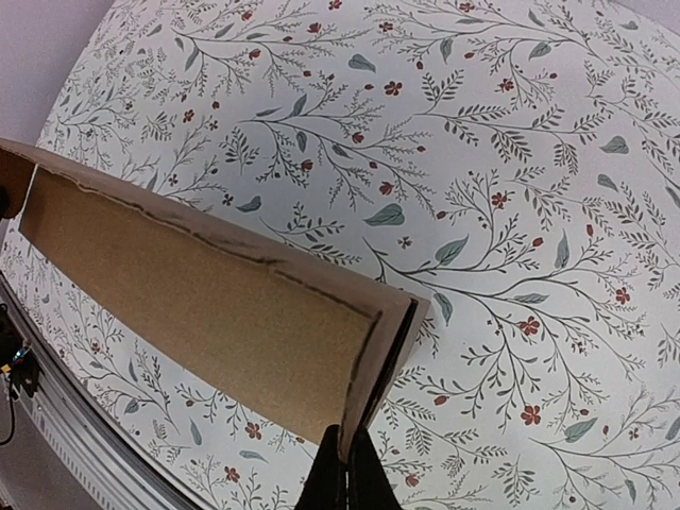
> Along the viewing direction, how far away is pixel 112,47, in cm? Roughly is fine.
46 cm.
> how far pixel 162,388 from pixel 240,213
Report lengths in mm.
211 mm.
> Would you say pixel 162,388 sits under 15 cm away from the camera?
No.
